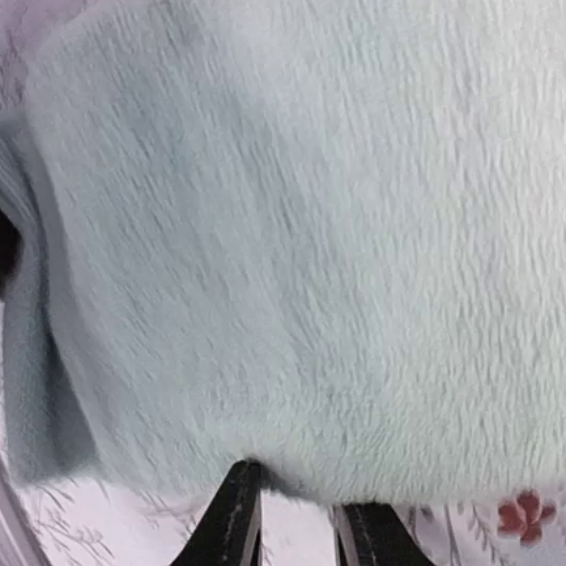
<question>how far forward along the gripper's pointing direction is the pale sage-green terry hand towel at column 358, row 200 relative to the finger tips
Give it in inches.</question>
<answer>That'd be 0.5 in.</answer>
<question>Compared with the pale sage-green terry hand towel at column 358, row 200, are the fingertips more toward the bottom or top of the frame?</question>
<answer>The fingertips are nearer the bottom of the frame than the pale sage-green terry hand towel at column 358, row 200.</answer>
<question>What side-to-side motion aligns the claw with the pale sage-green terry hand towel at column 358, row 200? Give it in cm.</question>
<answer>Roughly 1.0 cm right for the pale sage-green terry hand towel at column 358, row 200.</answer>
